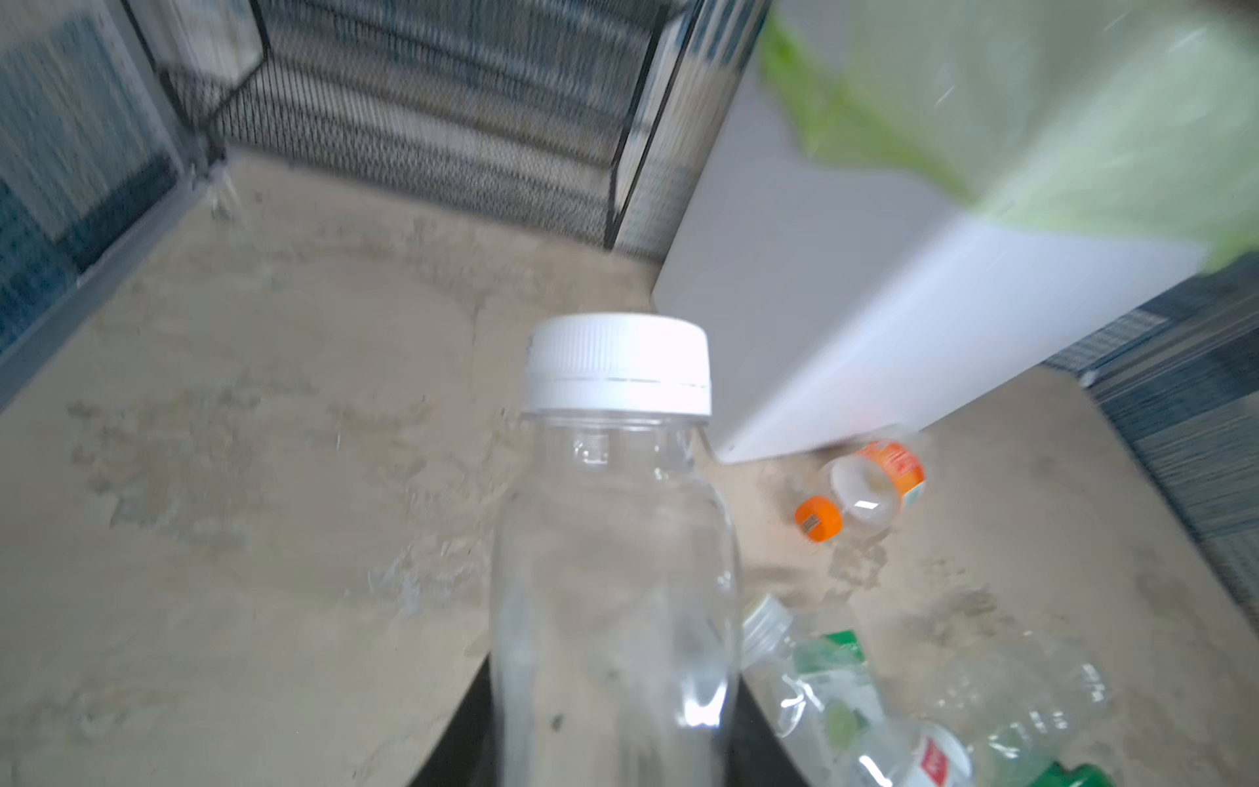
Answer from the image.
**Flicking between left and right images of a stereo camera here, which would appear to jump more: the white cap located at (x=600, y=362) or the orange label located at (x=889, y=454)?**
The white cap.

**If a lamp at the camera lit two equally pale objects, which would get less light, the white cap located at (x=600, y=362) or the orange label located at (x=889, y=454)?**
The orange label.

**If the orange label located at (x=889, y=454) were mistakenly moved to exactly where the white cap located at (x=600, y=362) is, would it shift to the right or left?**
Left.

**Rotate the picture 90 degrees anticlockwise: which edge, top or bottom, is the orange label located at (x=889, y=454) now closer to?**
Top.

